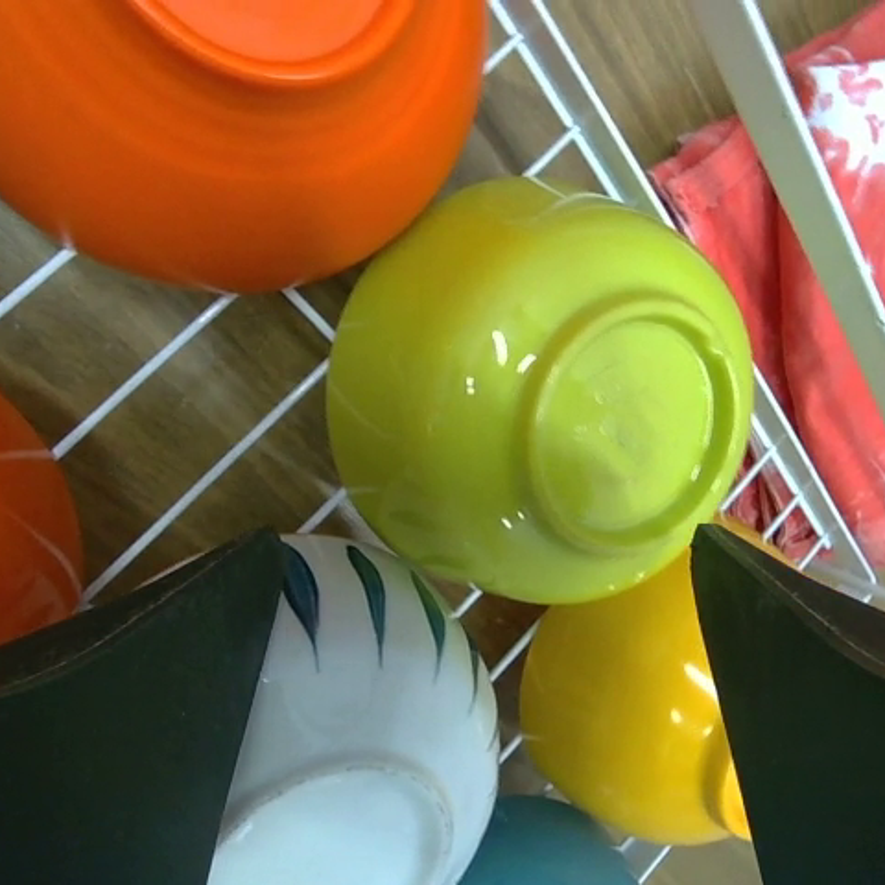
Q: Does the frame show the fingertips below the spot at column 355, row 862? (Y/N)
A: N
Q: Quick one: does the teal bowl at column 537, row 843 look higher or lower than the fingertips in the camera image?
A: lower
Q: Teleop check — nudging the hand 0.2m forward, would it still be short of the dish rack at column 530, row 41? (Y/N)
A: N
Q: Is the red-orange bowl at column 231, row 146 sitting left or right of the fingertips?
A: left
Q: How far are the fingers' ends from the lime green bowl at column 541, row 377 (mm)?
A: ~36mm
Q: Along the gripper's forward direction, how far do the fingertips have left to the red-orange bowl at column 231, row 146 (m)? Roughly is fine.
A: ~0.03m
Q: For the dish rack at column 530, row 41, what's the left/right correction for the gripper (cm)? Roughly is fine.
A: 1cm to the right
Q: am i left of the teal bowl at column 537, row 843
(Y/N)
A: Y
